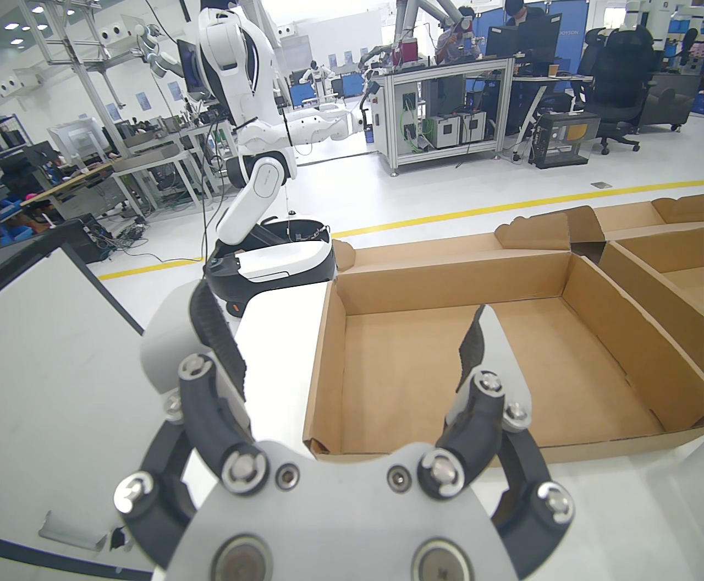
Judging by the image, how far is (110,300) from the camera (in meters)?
0.460

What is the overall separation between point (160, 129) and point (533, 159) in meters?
4.324

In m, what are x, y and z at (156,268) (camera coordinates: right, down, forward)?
(-1.664, -0.225, 2.286)

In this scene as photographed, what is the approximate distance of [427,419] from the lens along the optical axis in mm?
259

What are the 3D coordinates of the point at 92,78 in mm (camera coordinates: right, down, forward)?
(-3248, -2778, 3011)

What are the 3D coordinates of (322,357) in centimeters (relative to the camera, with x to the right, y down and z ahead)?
(-2.1, 6.3, 26.0)

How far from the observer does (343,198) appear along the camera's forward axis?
264.6 centimetres

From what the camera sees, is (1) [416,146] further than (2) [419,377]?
Yes

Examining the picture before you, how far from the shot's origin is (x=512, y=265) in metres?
0.340

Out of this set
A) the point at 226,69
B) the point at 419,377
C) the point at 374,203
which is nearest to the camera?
the point at 419,377

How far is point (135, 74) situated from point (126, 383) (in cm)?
576.9

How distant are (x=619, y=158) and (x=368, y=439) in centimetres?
374.7

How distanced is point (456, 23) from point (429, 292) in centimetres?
337.9

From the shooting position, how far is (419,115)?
9.322 feet

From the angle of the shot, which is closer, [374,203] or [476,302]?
[476,302]

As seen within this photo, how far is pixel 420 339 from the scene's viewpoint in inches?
13.29

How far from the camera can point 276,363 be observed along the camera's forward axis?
35.7 cm

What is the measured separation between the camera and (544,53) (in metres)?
2.134

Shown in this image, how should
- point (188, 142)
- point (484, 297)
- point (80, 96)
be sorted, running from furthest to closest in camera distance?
point (80, 96), point (188, 142), point (484, 297)

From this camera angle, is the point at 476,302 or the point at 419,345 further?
the point at 476,302

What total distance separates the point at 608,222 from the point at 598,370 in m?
0.437

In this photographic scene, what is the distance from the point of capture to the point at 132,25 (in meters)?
2.508

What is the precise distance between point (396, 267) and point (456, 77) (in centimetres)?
343.8
